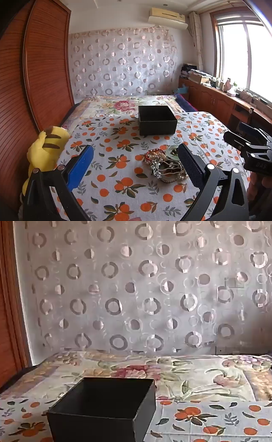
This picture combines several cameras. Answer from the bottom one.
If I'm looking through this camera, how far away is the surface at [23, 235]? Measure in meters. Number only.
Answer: 2.23
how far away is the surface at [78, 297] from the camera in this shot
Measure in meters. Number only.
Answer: 2.30
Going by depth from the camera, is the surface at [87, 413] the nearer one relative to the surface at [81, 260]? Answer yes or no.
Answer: Yes.
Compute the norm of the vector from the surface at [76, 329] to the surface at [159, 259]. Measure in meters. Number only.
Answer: 0.97
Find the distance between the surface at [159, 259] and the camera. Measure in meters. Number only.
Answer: 2.14
